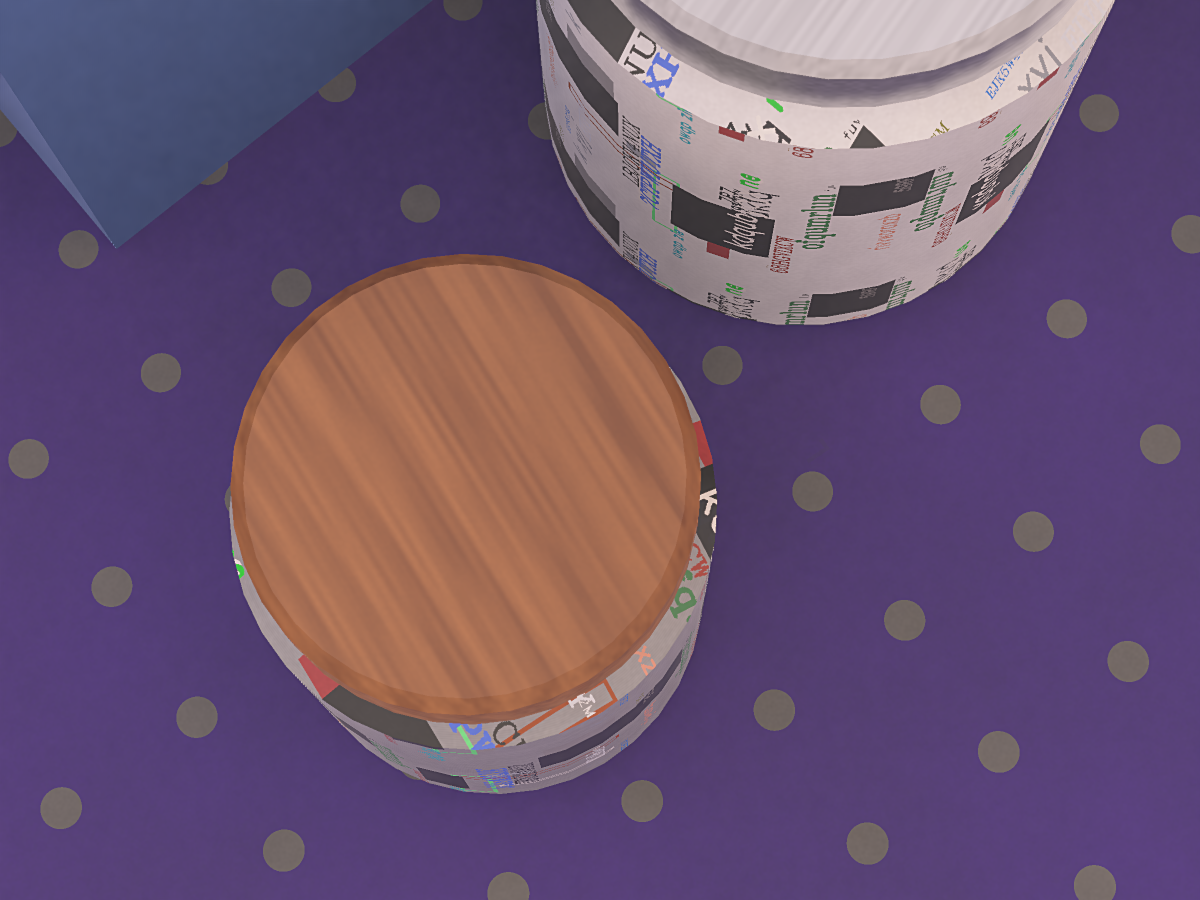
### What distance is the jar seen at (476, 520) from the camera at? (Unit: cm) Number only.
35.9

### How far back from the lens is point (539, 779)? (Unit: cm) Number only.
42.7

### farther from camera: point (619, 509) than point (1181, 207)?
no

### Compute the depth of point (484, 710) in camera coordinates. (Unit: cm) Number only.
35.5

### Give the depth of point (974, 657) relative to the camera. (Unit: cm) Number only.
45.3

